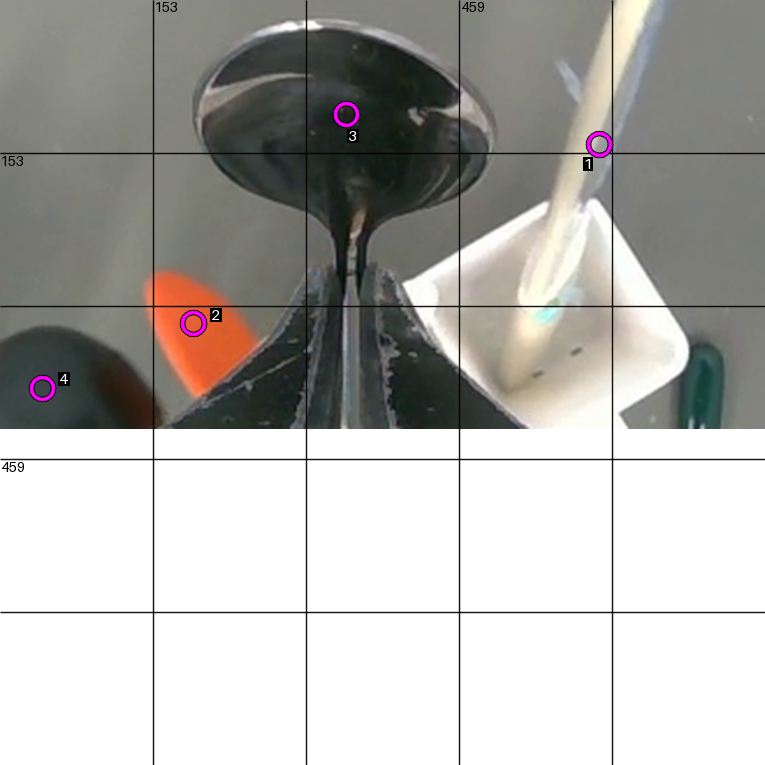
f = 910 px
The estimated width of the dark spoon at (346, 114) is 3.9 cm.
